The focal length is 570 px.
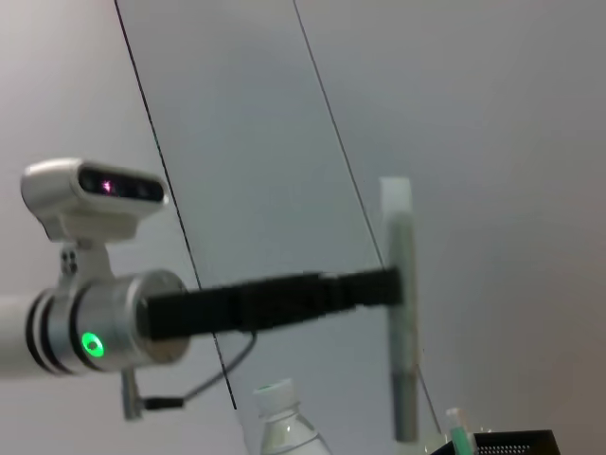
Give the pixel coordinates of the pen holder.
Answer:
[502,444]

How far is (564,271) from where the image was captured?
55.2 centimetres

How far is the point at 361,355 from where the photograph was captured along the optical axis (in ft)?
2.490

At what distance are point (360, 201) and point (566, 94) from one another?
0.893ft

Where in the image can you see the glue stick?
(400, 313)

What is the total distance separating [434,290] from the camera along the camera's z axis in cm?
66.3

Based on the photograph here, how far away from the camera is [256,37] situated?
83.6cm

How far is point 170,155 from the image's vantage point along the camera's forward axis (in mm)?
1044

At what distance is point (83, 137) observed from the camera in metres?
0.976

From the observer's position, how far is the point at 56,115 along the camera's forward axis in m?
0.960

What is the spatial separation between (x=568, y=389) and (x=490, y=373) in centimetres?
8.2

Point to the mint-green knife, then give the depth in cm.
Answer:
[458,436], 38.5 cm

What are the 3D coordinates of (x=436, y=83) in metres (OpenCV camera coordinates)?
(0.139, -0.159, 0.633)

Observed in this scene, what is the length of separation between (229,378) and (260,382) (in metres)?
0.089

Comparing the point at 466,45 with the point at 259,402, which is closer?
the point at 259,402

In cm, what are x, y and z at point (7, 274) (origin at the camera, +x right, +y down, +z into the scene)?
(-43.9, 6.6, 84.1)

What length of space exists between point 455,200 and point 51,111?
69.1 cm

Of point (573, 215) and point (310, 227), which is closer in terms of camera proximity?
point (573, 215)

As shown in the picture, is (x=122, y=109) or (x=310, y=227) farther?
(x=122, y=109)

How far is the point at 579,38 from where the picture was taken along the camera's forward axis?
1.731 feet
